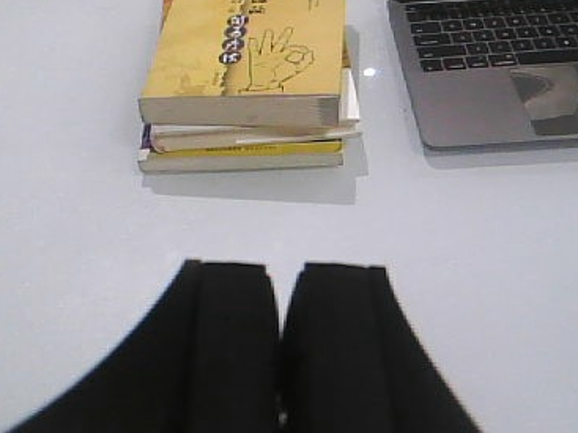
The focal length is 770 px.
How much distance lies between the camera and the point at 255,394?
0.087 m

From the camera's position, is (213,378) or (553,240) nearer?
(213,378)

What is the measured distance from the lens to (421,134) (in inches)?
23.11

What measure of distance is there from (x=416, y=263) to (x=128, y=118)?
268 millimetres

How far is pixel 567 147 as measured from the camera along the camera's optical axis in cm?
58.3

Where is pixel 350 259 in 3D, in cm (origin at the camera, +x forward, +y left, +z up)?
(52.2, -4.1, -2.8)

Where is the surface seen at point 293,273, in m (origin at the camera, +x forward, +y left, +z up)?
(0.514, -0.003, -0.037)

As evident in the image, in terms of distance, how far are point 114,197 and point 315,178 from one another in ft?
0.489

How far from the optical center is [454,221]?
53.8cm

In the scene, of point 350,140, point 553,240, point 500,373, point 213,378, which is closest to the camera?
point 213,378

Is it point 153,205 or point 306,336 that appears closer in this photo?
point 306,336

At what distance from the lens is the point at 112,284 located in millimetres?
514

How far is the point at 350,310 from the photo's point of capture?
10.3 cm

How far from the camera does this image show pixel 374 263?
0.516 metres

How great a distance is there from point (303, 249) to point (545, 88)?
248 mm

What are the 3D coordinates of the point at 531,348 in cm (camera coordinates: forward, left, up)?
(46.9, -14.3, -7.7)

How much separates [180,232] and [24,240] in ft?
0.357

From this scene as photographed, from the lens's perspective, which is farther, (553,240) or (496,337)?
(553,240)

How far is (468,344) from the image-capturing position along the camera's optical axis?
473 mm

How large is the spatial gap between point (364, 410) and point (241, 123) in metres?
0.484

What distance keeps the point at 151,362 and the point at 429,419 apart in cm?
3.0

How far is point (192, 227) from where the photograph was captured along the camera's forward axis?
54.5 cm

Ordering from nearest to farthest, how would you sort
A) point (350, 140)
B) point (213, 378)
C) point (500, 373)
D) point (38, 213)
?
point (213, 378) → point (500, 373) → point (38, 213) → point (350, 140)
